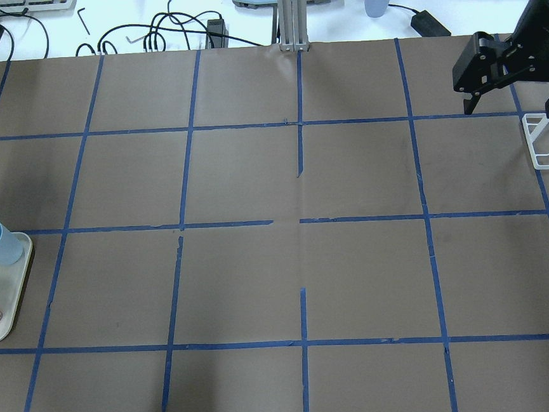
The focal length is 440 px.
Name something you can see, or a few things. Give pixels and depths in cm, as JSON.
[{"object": "black power adapter", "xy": [423, 23], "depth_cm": 116.8}, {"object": "blue cup on desk", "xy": [374, 8], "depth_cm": 118.4}]
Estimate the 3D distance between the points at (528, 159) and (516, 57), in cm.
55.7
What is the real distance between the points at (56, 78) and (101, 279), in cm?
55.9
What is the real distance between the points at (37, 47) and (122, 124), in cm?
47.5
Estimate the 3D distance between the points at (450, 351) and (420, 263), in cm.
16.5
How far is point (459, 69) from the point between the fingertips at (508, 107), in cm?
8.9
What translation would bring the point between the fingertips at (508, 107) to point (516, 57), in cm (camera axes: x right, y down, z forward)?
-3.6, -2.4, -8.8
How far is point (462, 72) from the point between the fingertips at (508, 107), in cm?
9.9
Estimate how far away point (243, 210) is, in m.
0.90
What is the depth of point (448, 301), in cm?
80.2
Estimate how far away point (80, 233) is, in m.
0.90
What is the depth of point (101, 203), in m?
0.93
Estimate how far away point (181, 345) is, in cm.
79.8
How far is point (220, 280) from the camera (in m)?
0.84
